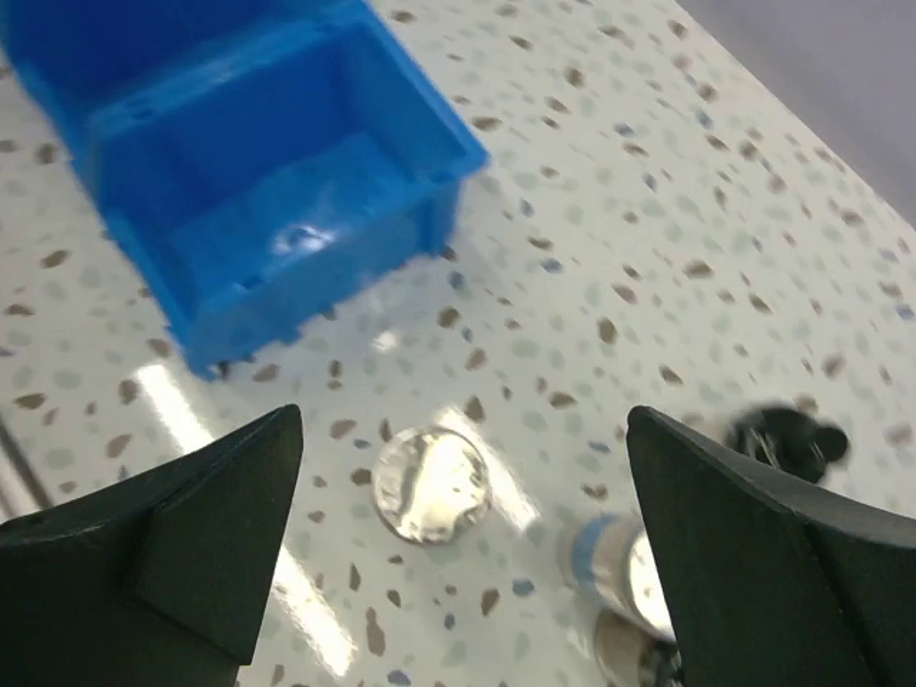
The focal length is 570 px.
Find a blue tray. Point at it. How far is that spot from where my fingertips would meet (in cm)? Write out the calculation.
Where the fingertips would meet: at (464, 420), depth: about 14.9 cm
Blue tray: at (268, 156), depth: about 45.2 cm
Forward = object depth - fingertip depth = 45.2 - 14.9 = 30.3 cm
Right of the fingertips: about -16.1 cm
Down from the fingertips: about -17.6 cm
Total distance = sqrt(forward^2 + right^2 + down^2) = sqrt(30.3^2 + (-16.1)^2 + (-17.6)^2) = 38.6 cm
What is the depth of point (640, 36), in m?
0.550
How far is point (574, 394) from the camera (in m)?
0.445
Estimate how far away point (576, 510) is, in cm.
42.1
